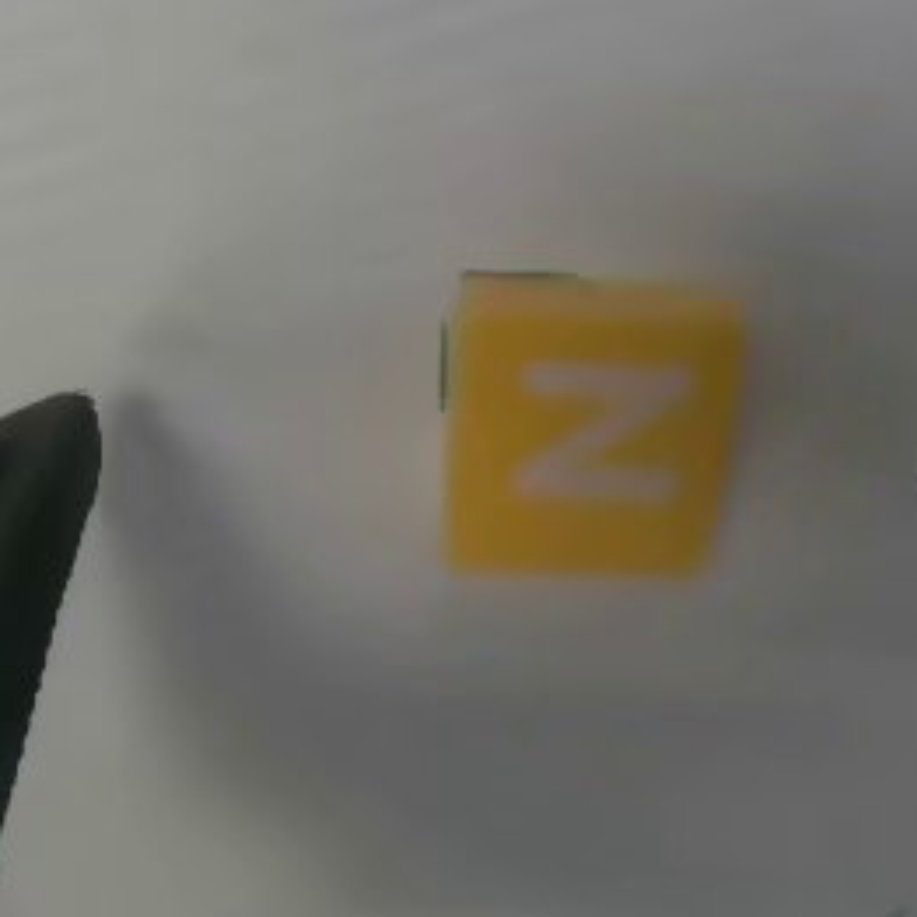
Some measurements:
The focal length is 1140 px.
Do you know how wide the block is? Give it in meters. About 0.029 m.
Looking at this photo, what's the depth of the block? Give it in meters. About 0.115 m.
